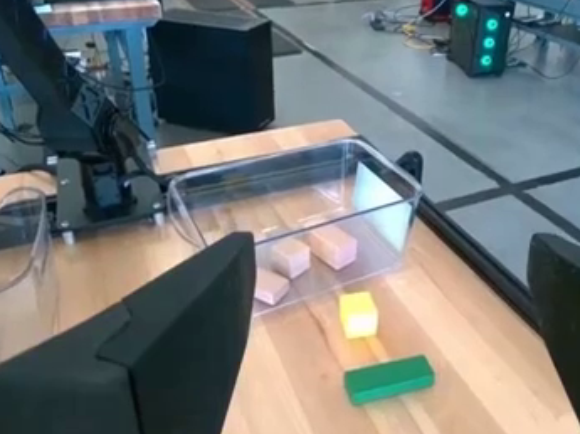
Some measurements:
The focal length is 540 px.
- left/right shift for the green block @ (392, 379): 4.0 cm right
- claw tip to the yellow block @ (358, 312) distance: 42.0 cm
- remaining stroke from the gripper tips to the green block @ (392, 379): 27.6 cm
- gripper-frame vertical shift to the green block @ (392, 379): 27.0 cm down
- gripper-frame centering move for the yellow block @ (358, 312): 1.4 cm right, 24.7 cm down
